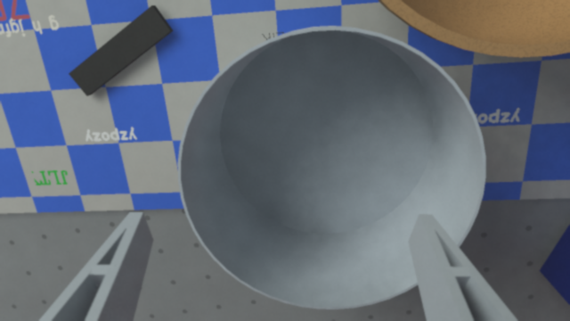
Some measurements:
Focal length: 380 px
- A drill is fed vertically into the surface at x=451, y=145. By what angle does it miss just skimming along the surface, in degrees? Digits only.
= 2
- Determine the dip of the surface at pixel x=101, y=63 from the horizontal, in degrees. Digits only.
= 0
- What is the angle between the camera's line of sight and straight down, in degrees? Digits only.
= 21
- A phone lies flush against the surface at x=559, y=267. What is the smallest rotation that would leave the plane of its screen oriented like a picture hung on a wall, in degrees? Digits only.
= 0
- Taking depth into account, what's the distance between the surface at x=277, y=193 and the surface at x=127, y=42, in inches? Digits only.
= 5.1
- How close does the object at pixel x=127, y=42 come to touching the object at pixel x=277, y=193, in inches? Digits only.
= 1.7
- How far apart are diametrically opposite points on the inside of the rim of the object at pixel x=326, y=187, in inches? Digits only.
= 5.2
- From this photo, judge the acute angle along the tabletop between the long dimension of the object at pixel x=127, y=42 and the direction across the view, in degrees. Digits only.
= 34
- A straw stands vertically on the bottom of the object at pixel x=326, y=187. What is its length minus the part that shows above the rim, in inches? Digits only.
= 2.7
